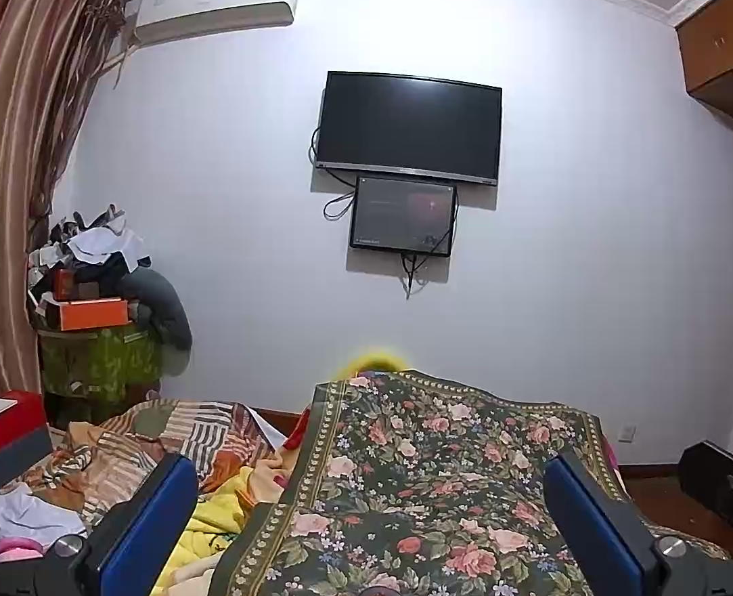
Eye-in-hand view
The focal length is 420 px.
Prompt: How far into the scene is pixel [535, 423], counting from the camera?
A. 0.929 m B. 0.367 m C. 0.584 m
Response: A

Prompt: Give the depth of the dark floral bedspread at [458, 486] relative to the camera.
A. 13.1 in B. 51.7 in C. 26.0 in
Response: C

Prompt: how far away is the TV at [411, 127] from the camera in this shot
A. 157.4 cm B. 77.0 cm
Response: A

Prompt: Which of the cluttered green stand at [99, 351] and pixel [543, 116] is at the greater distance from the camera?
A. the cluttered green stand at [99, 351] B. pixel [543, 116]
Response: B

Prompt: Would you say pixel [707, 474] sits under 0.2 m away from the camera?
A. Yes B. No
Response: A

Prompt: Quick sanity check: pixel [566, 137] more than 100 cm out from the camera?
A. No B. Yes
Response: B

